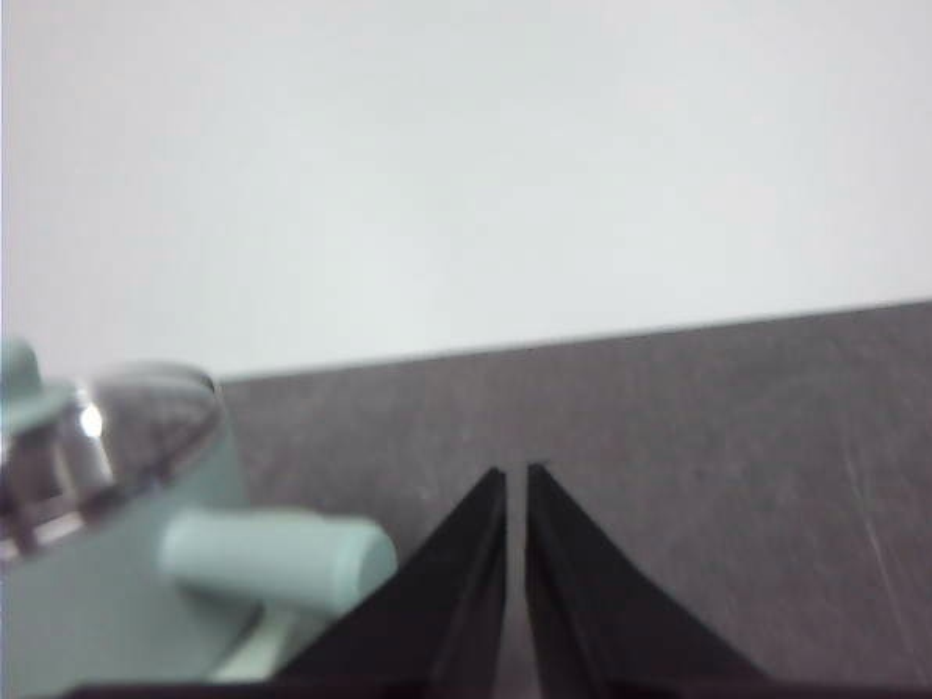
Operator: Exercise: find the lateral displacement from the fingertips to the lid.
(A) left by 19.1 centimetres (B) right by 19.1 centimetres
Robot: A
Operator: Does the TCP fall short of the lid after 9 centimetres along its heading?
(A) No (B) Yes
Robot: B
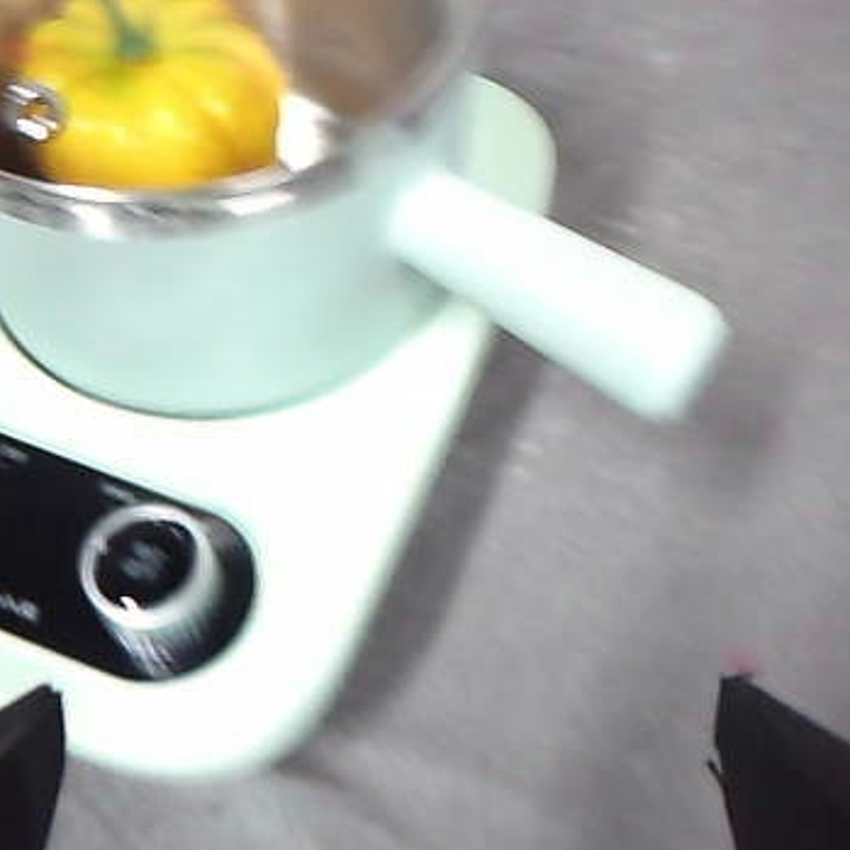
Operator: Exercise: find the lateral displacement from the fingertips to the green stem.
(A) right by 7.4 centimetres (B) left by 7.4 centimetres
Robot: B
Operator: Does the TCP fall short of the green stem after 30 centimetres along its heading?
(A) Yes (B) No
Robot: B
